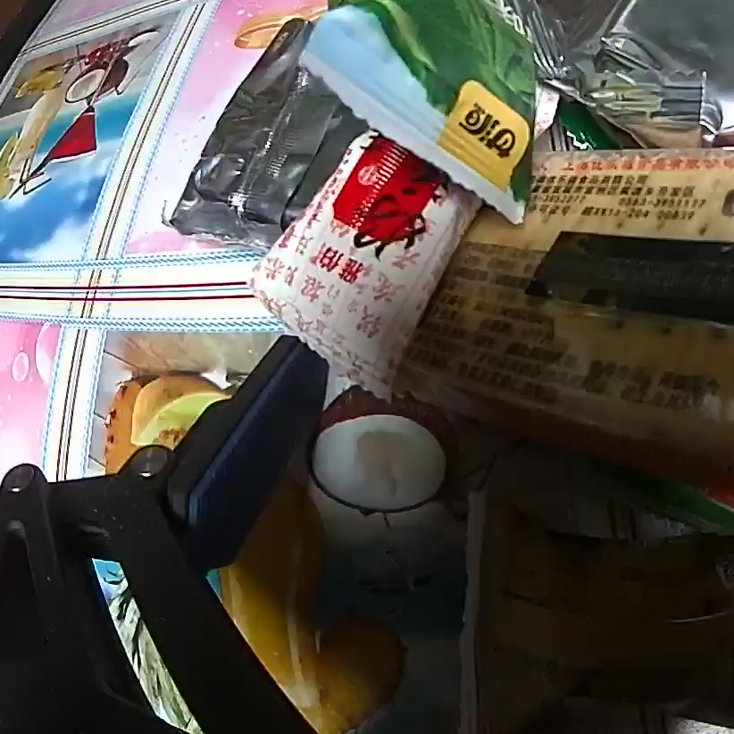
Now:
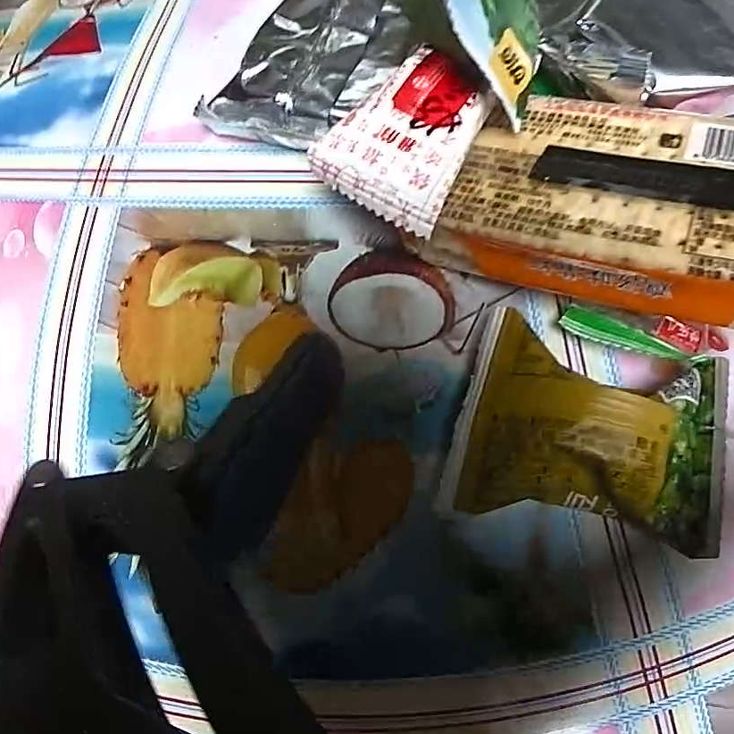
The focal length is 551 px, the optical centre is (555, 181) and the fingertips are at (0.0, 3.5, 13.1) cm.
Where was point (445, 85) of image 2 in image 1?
[403, 174]
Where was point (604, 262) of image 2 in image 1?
[627, 438]
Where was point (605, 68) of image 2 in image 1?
[645, 104]
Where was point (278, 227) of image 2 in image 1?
[254, 355]
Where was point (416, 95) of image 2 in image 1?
[363, 197]
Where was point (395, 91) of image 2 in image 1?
[337, 193]
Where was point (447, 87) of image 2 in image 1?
[406, 177]
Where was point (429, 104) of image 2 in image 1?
[380, 207]
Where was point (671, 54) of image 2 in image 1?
out of view
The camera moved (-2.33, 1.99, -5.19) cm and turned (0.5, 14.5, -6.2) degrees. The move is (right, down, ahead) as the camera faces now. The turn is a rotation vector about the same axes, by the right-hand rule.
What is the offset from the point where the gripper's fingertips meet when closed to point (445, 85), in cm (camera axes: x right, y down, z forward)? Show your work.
Same point in image 1: (403, 174)
Lens distortion: small
Without the rotation = (403, 174) rotated by (-0.5, -14.5, 6.2) degrees = (240, 152)
Parallax in x = 240 − 445 = -205 px
Pixels from centre = 240 − 555 = -315 px
Depth = (focal length × move right − pixels from centre × move ahead) / parallax = (551 × (-2.33) − (-315) × (-5.19)) / (-205) = (-1283.83 − 1634.85) / (-205) = -2918.68 / (-205) = 14.2 cm
Right of the camera = (x − centre x) × depth / focal length = (445 − 555) × 14.2 / 551 = -2.8 cm
Down from the camera = (y − centre y) × depth / focal length = (85 − 181) × 14.2 / 551 = -2.5 cm
Offset = (right, down, depth) − fingertips = (-2.8, -2.5, 14.2) − (0.0, 3.5, 13.1) = (-2.8, -6.0, 1.1) cm
Would the fingertips close on that exact spot? no
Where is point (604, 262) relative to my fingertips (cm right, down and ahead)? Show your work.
Same point in image 1: (627, 438)
Lens distortion: large, but it mostly cancels out here
Without the rotation = (627, 438) rotated by (-0.5, -14.5, 6.2) degrees = (458, 444)
Parallax in y = 444 − 262 = 182 px
Pixels from centre = 444 − 181 = 263 px
Depth = (focal length × move down − pixels from centre × move ahead) / parallax = (551 × 1.99 − 263 × (-5.19)) / 182 = (1096.49 − (-1364.97)) / 182 = 2461.46 / 182 = 13.5 cm
Right of the camera = (x − centre x) × depth / focal length = (604 − 555) × 13.5 / 551 = 1.2 cm
Down from the camera = (y − centre y) × depth / focal length = (262 − 181) × 13.5 / 551 = 2.0 cm
Offset = (right, down, depth) − fingertips = (1.2, 2.0, 13.5) − (0.0, 3.5, 13.1) = (1.2, -1.5, 0.4) cm
Would the fingertips close on that exact spot? maybe
